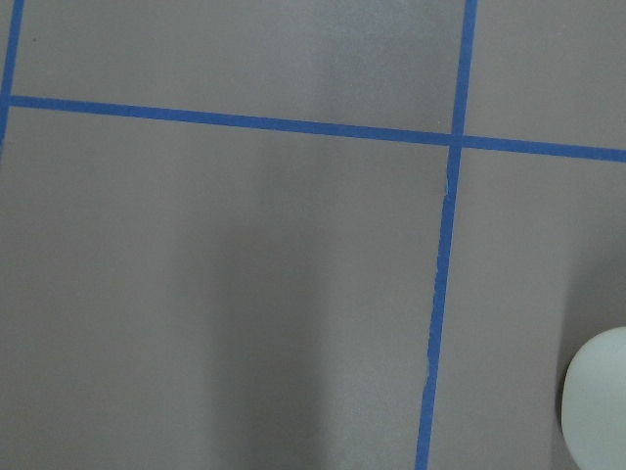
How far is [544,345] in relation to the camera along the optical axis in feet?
1.197

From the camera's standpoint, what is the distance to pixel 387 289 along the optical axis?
0.376m

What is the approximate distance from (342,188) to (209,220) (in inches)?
4.62

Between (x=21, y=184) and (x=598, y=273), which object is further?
(x=21, y=184)

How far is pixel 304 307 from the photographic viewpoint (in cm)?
38.1

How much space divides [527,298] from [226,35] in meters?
0.337

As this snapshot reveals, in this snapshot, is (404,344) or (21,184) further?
(21,184)

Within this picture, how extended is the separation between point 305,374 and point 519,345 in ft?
0.579

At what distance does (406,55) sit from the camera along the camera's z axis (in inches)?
15.03

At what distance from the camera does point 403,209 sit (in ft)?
1.238

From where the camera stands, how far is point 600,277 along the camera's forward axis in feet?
1.192

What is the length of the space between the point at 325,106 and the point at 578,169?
8.43 inches

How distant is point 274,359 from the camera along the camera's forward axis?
1.251ft

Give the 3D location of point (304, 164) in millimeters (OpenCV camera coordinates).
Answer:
(-8, -58, 385)

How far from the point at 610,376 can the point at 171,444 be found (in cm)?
36.2

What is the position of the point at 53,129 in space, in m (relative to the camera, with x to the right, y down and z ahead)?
(-0.233, -0.093, 0.403)

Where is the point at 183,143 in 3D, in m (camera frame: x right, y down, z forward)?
(-0.114, -0.078, 0.394)

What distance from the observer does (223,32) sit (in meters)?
0.395

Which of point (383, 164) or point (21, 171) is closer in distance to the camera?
point (383, 164)

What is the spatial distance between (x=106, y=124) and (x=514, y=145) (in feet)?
1.151

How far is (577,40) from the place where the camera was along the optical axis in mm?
371
